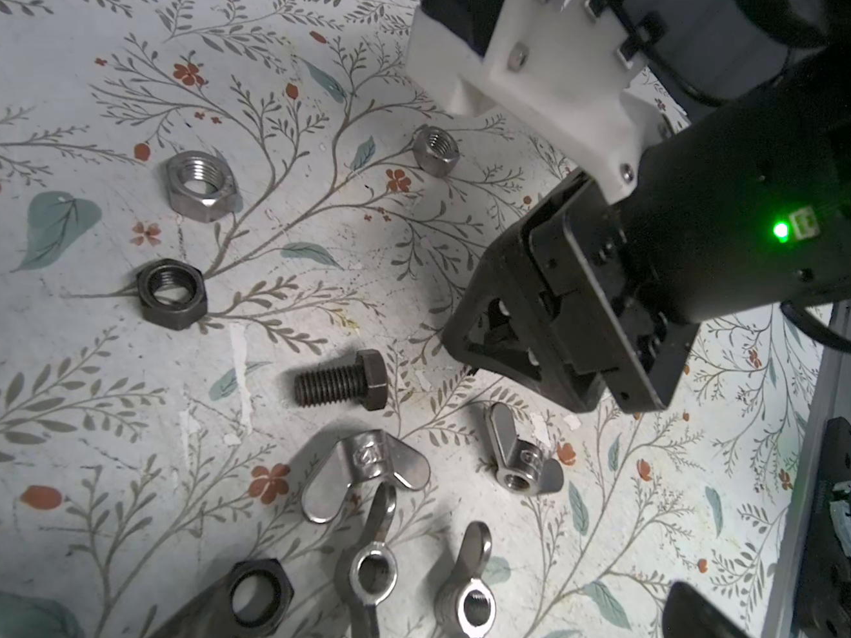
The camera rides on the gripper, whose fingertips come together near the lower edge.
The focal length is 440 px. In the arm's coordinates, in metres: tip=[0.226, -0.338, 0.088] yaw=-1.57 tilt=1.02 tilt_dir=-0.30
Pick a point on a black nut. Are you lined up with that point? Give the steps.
Black nut: at (170, 301)
Spot straight below the gripper: (363, 611)
Gap right in the image ~ -0.080 m
Gap up in the image ~ 0.097 m
Image right, in the arm's axes = (cos(yaw), sin(yaw)) = (cos(-1.57), sin(-1.57)) = (0.001, -1.000)
Image up, in the arm's axes = (-sin(yaw), cos(yaw)) = (1.000, 0.001)
Move = gap right * image right + gap up * image up = -0.080 * (0.001, -1.000) + 0.097 * (1.000, 0.001) = (0.097, 0.080) m
New position = tip + move = (0.226, -0.338) + (0.097, 0.080) = (0.323, -0.258) m
Distance to move = sqrt(0.097**2 + 0.080**2) = 0.126 m
Lined up (within 0.02 m)? 0.126 >= 0.02, so no
